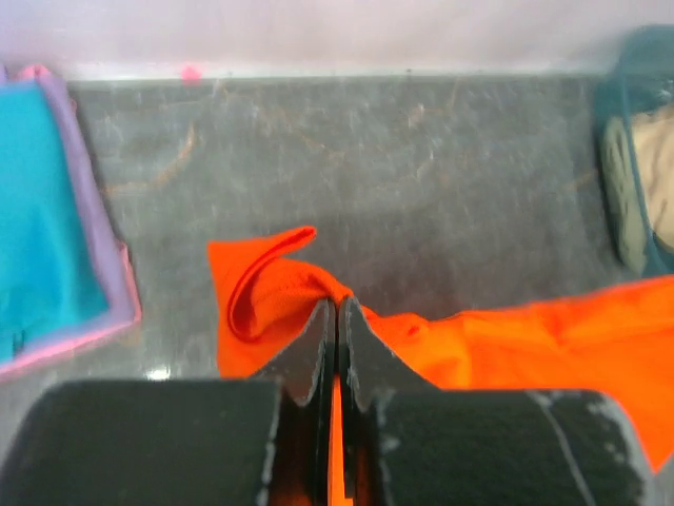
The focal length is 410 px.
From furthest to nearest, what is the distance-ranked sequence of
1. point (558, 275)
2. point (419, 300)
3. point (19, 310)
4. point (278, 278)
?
1. point (558, 275)
2. point (419, 300)
3. point (19, 310)
4. point (278, 278)

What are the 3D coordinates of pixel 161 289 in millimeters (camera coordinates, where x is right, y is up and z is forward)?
(-181, -35, 410)

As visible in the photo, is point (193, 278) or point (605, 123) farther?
point (605, 123)

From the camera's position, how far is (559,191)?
56.2 centimetres

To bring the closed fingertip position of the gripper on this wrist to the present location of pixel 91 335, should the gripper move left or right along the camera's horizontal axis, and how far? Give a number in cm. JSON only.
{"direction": "left", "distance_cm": 21.7}

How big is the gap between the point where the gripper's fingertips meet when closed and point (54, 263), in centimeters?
29.5

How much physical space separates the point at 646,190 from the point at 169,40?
592 mm

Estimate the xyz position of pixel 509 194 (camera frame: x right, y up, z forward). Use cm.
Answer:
(21.8, 7.8, 53.8)

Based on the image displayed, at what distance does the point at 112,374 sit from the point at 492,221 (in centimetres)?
45.9

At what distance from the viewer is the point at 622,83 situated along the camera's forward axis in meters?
0.533

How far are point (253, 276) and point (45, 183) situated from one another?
27.9 centimetres

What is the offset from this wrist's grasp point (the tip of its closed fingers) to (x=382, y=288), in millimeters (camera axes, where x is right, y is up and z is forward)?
(47, -20, 323)

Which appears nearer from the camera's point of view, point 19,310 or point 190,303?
point 19,310

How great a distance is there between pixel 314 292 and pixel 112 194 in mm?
342

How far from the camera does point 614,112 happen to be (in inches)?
21.89

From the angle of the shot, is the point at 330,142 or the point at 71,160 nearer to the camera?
the point at 71,160

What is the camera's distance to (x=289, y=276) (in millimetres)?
166

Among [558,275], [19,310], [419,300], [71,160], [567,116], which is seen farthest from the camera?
[567,116]

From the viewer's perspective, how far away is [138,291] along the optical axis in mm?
404

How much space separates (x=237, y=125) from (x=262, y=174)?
2.40 inches

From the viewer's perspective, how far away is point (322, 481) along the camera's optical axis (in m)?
0.067

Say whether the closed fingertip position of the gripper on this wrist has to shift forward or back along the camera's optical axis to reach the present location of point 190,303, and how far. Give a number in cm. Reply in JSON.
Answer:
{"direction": "forward", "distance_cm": 26.6}

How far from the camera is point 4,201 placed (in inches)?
12.89

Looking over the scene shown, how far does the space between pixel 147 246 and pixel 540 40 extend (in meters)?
0.514

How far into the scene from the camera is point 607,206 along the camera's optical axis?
0.577 meters

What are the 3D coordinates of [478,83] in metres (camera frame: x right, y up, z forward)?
(0.183, 0.229, 0.552)

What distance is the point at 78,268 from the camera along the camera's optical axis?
0.338 metres
